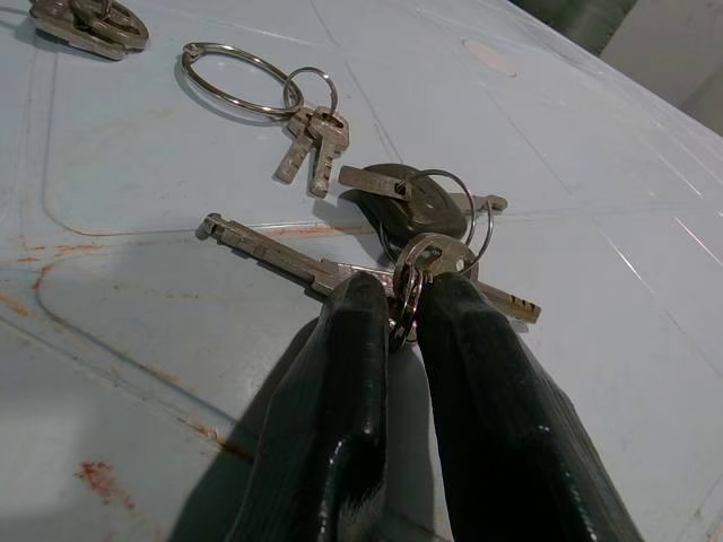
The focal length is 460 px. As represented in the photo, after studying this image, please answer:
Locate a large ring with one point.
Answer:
[232,79]

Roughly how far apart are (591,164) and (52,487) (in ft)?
0.907

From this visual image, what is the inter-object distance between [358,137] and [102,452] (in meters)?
0.133

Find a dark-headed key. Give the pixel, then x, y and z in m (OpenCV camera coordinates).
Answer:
(409, 202), at (0.016, -0.021, 0.146)

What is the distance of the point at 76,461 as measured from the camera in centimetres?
7.2

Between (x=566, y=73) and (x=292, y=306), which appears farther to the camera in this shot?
(x=566, y=73)

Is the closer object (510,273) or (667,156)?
(510,273)

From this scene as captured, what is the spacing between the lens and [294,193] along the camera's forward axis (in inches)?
5.33

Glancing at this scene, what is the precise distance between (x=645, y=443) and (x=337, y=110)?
0.492 feet

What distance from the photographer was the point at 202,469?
79mm

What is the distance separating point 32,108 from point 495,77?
259 millimetres

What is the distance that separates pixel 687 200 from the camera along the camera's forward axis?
0.958 ft

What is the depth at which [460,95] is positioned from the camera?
0.241 meters

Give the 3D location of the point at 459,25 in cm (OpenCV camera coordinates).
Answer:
(7.5, -18.3, 34.3)

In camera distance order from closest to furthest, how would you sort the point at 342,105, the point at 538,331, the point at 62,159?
the point at 62,159, the point at 538,331, the point at 342,105

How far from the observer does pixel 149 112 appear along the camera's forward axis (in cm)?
13.1

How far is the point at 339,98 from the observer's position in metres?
0.182

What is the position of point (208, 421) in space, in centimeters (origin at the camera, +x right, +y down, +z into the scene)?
(-2.8, 2.8, 8.4)

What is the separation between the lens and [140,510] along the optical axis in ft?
0.233
